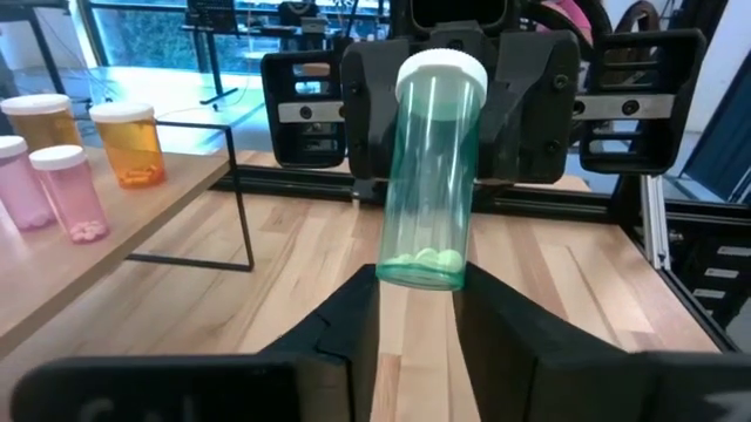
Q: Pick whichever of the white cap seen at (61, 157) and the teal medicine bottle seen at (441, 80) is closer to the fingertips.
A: the teal medicine bottle
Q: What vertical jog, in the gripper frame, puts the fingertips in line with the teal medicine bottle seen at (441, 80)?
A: 54 mm up
